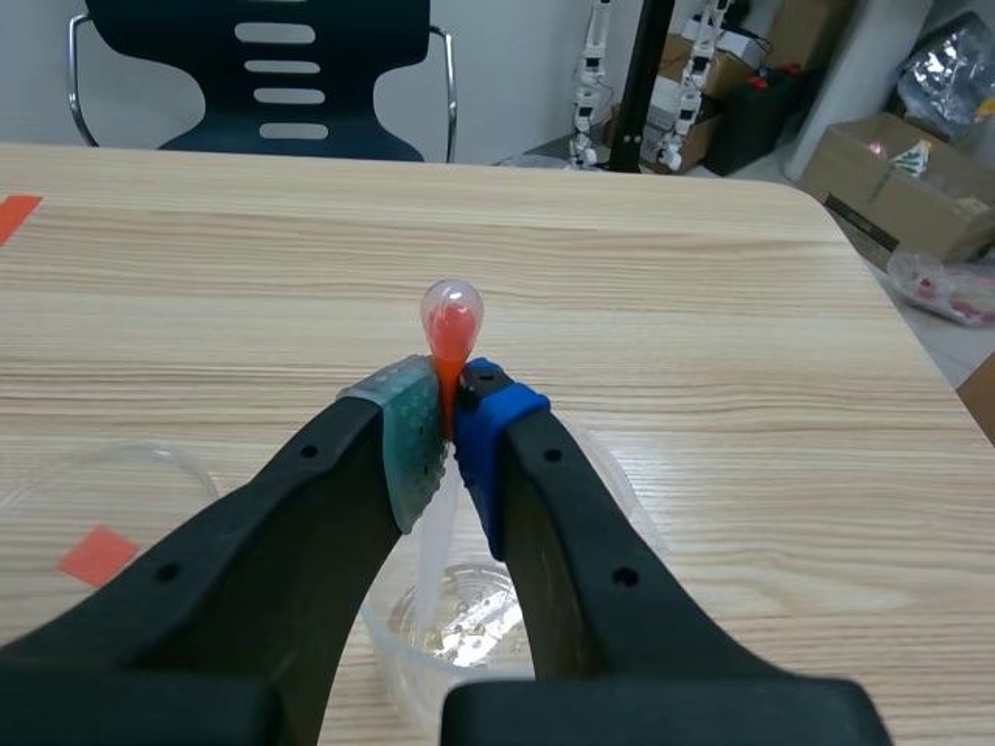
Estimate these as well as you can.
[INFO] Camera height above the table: 9 inches
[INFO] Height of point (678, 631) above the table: 7 inches
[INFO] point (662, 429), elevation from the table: 0 inches
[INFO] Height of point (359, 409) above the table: 6 inches
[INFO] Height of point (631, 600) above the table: 7 inches
